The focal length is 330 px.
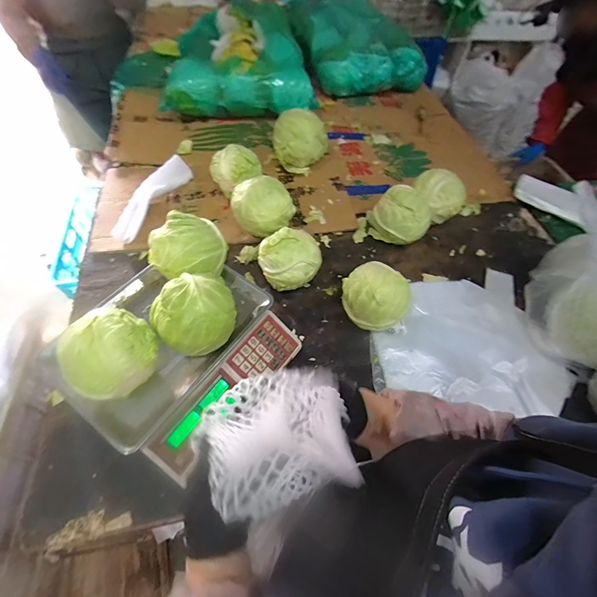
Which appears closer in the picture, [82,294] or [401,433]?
[401,433]

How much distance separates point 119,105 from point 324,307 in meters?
1.069

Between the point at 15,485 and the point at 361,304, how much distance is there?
0.696m

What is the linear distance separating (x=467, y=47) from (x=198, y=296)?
2.542 m

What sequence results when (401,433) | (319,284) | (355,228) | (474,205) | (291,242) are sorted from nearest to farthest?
(401,433) → (291,242) → (319,284) → (355,228) → (474,205)

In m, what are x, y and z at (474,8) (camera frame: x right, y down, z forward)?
(0.886, -1.464, 1.650)

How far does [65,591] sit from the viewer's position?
2.190 feet

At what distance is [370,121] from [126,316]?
113.2cm

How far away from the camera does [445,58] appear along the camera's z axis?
1991 mm

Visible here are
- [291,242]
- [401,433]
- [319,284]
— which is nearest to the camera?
[401,433]

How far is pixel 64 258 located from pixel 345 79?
4.882 ft

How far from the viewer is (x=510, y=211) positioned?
0.991 m

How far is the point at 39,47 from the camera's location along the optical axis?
4.152ft

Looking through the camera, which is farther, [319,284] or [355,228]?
[355,228]

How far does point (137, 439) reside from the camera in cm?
47.7

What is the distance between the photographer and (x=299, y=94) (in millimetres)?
1080

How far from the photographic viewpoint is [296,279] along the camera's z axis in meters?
0.698

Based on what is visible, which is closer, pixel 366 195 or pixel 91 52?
pixel 366 195

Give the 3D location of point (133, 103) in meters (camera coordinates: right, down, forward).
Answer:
(-0.581, -0.684, 1.149)

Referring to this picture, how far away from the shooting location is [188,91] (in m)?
1.052

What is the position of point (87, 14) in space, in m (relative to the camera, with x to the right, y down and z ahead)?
(-0.801, -1.078, 1.242)

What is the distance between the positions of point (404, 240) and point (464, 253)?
200mm

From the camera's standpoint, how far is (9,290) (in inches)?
71.10
